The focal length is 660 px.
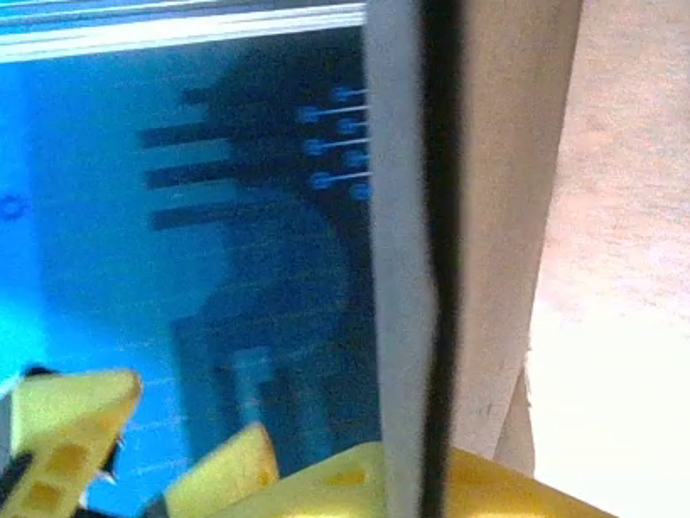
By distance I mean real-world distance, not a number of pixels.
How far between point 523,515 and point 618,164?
0.326 metres

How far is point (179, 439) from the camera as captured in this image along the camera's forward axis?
24.53 inches

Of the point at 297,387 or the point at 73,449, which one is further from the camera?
the point at 297,387

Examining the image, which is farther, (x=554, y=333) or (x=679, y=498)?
(x=554, y=333)

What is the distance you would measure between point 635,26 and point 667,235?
0.107 m

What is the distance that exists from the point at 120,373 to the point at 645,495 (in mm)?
323

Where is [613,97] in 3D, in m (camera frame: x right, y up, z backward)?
(0.148, 0.089, -0.350)

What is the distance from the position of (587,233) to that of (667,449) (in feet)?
0.440

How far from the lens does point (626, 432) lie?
1.310 ft

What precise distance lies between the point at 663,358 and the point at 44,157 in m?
0.580

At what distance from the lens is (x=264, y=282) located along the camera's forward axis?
0.658m

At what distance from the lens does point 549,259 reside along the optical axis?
1.531 ft

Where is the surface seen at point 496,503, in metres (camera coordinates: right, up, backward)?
(0.017, -0.027, -0.072)

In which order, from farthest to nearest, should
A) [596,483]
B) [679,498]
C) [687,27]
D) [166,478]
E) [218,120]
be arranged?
1. [218,120]
2. [166,478]
3. [596,483]
4. [679,498]
5. [687,27]

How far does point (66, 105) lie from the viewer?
0.673 metres

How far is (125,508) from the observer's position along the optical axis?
0.607 metres

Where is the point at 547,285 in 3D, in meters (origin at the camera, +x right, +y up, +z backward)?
(0.150, -0.020, -0.478)

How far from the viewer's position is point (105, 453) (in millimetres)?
212

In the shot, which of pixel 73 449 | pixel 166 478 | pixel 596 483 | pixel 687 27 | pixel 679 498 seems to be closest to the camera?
pixel 73 449

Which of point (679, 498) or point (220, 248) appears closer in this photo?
point (679, 498)

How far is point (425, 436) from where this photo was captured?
64 millimetres

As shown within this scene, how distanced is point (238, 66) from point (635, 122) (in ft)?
1.542

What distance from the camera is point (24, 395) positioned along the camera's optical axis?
0.693 ft
